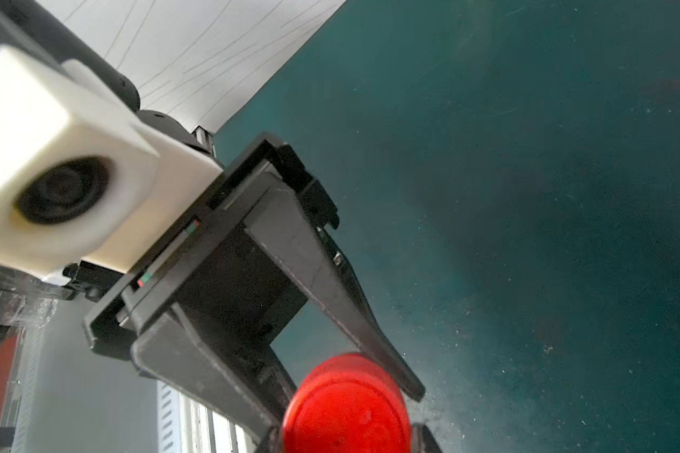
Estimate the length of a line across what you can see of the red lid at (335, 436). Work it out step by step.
Actual size: about 3.1 cm
Edges: (283, 436), (410, 436)
Size in pixels = 410 - 283 = 127 px
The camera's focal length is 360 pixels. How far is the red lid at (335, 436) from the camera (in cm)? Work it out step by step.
Distance from the camera = focal length * actual size / size in pixels = 360 * 3.1 / 127 = 8.8 cm
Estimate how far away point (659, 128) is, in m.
0.261
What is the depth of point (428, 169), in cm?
35.5
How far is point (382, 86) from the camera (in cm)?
43.3
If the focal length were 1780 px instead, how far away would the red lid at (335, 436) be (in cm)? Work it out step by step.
Distance from the camera = focal length * actual size / size in pixels = 1780 * 3.1 / 127 = 43.4 cm
